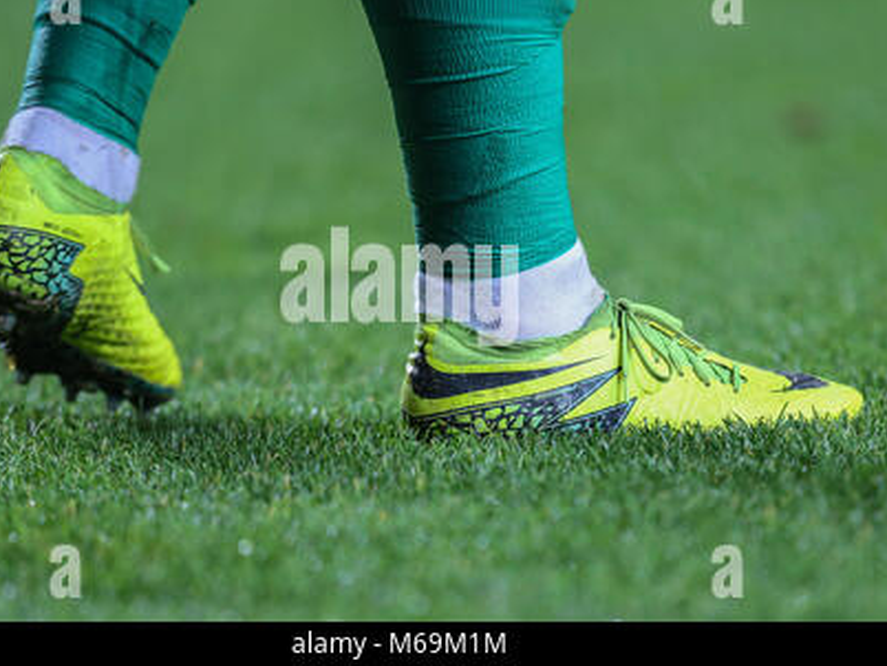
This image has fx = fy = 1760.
When the yellow football boot at (601,382) is compared to the swoosh logo at (473,380), the one with the greater longest dimension is the yellow football boot.
The real width of the yellow football boot at (601,382) is roughly 82 mm.
